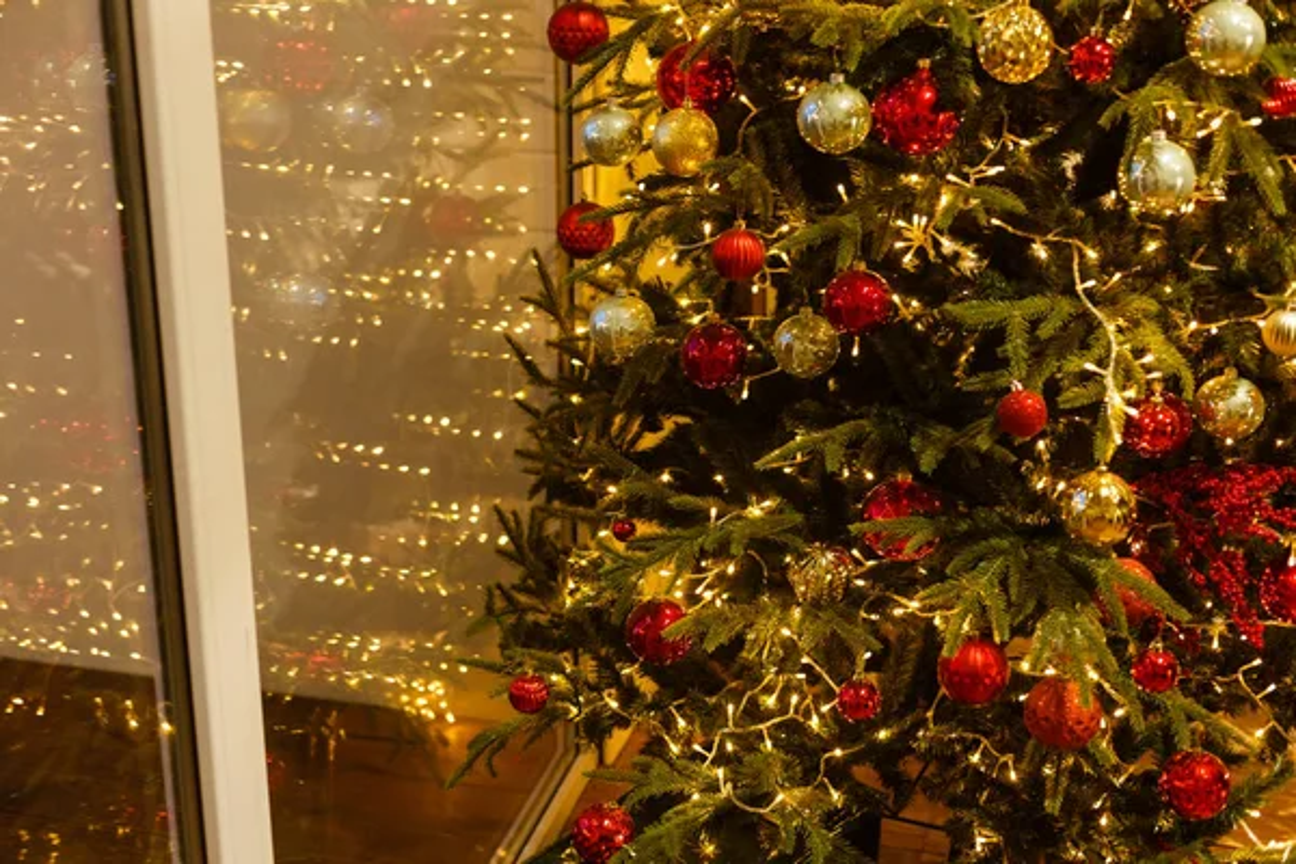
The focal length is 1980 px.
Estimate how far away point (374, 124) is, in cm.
226.4
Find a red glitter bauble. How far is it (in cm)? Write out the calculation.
Pixel: (914, 115)
Edges: (888, 87), (940, 150)
Apparent size = √((940 - 888)² + (150 - 87)²) = 82 px
Real size ≈ 8.1 cm
Depth = focal length × real size / apparent size = 1980 × 8.1 / 82 = 195.6 cm
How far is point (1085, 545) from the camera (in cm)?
200.7
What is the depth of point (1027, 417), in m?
1.939
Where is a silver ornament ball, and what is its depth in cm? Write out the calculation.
Pixel: (1158, 176)
Edges: (1154, 212), (1163, 132)
Apparent size = √((1163 - 1154)² + (212 - 132)²) = 81 px
Real size ≈ 7.7 cm
Depth = focal length × real size / apparent size = 1980 × 7.7 / 81 = 188.2 cm
